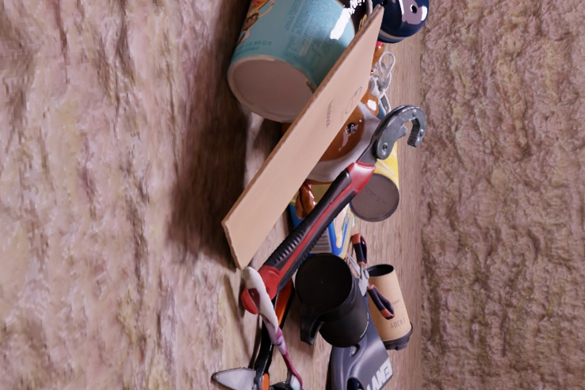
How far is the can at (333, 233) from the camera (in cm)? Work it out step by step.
Edges: (321, 184), (321, 253)
Real size across the line of sight ≈ 7.8 cm
Size in the image = 253 - 184 = 69 px
Focal length ≈ 730 px
Distance = focal length × real size / size in the image = 730 × 7.8 / 69 = 82.5 cm
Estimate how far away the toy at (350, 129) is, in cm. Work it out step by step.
Edges: (392, 54), (303, 218)
Real size across the line of sight ≈ 20.0 cm
Size in the image = √((392 - 303)² + (218 - 54)²) = 187 px
Distance = focal length × real size / size in the image = 730 × 20.0 / 187 = 78.1 cm
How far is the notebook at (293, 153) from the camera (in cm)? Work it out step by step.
Edges: (382, 18), (227, 242)
Real size across the line of sight ≈ 22.0 cm
Size in the image = √((382 - 227)² + (242 - 18)²) = 272 px
Distance = focal length × real size / size in the image = 730 × 22.0 / 272 = 59.0 cm
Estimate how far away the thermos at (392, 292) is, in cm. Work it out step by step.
Edges: (375, 265), (399, 349)
Real size across the line of sight ≈ 16.2 cm
Size in the image = √((399 - 375)² + (349 - 265)²) = 87 px
Distance = focal length × real size / size in the image = 730 × 16.2 / 87 = 135.9 cm
